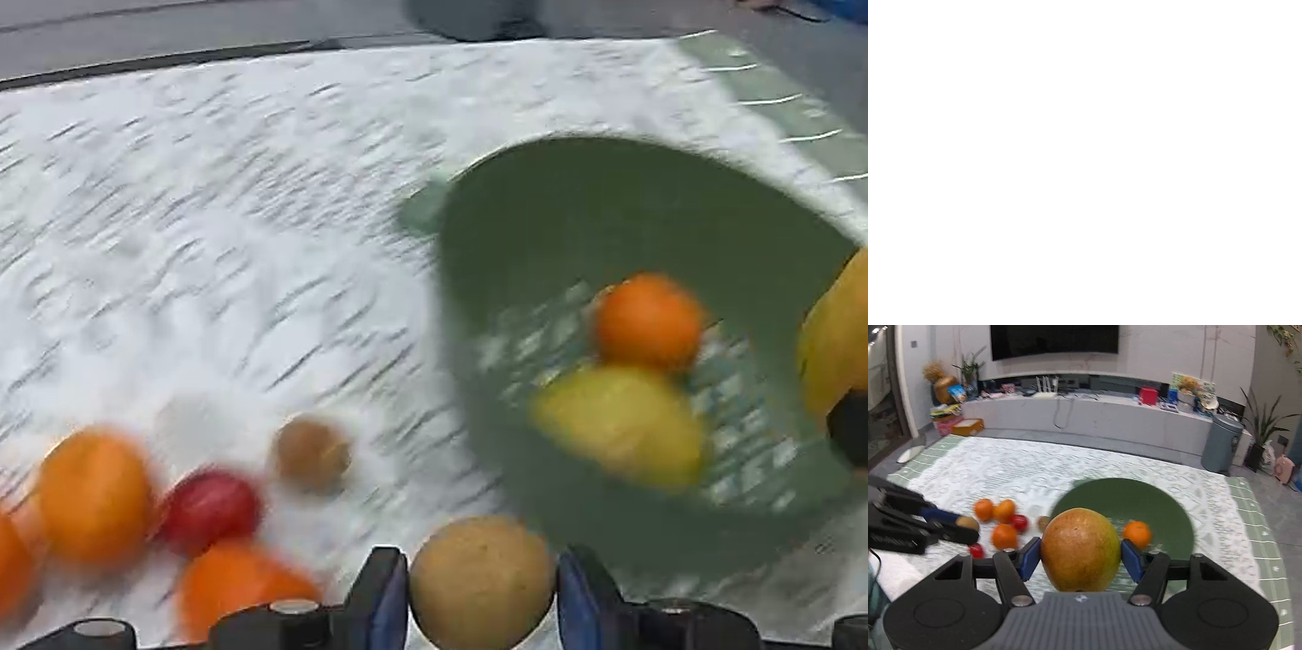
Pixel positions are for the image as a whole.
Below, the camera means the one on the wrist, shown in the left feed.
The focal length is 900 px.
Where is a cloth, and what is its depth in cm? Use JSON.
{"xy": [7, 276], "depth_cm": 35.6}
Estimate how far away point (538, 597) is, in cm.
15.4
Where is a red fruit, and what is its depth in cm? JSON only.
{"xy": [209, 510], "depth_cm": 27.1}
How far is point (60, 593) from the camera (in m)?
0.261
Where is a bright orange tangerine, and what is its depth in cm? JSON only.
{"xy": [648, 320], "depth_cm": 36.6}
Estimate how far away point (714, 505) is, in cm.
24.2
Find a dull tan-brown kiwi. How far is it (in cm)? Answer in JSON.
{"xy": [485, 589], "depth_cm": 15.1}
